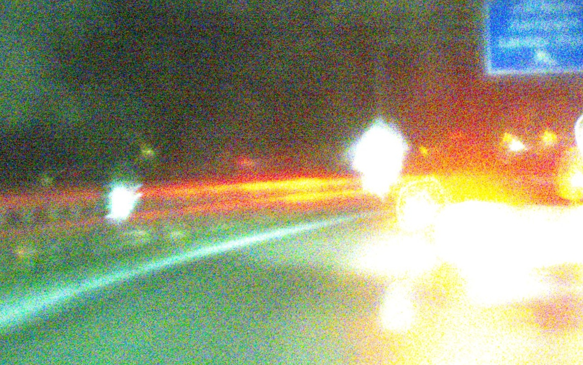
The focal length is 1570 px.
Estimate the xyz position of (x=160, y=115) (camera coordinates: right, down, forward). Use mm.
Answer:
(-4108, -2085, 49066)

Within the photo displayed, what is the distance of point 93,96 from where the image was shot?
40.1 meters

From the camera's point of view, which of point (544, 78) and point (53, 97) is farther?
point (544, 78)

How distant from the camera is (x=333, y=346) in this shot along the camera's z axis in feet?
43.7

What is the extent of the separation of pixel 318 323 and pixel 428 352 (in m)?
2.40

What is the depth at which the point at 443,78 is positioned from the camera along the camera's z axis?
6160 cm

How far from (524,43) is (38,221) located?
41.1 metres

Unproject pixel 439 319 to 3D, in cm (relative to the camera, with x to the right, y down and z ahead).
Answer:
(148, 136, 1569)

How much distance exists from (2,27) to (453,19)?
37725 mm

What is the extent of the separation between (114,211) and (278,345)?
1324cm

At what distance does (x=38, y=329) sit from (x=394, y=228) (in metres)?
48.1

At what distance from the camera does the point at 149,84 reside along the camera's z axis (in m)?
44.8

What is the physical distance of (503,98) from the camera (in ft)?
200

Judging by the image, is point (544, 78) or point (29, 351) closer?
point (29, 351)

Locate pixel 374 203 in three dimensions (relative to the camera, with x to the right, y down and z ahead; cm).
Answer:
(327, 80, 6198)

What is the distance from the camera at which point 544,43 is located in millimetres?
60546

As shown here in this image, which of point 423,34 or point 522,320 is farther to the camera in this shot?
point 423,34

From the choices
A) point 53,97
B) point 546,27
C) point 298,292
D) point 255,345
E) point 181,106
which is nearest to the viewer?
point 255,345

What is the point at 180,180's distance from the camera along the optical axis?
4906cm

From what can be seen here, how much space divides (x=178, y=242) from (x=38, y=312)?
11.3m

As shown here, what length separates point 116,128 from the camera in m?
40.1

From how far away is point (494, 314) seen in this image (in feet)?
48.2

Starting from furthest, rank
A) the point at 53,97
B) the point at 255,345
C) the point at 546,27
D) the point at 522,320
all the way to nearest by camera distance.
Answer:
the point at 546,27, the point at 53,97, the point at 522,320, the point at 255,345
